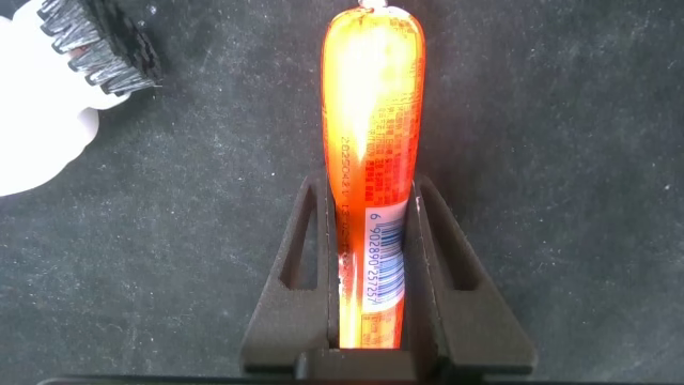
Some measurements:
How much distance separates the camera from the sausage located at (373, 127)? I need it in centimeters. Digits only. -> 9.4
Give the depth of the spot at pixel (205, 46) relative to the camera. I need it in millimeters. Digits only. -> 98
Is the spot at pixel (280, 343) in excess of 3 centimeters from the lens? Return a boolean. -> true
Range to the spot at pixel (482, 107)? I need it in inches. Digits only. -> 4.3
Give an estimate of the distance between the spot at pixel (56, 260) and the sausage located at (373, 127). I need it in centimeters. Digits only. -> 12.8
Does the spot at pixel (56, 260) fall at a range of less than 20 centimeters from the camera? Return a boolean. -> true
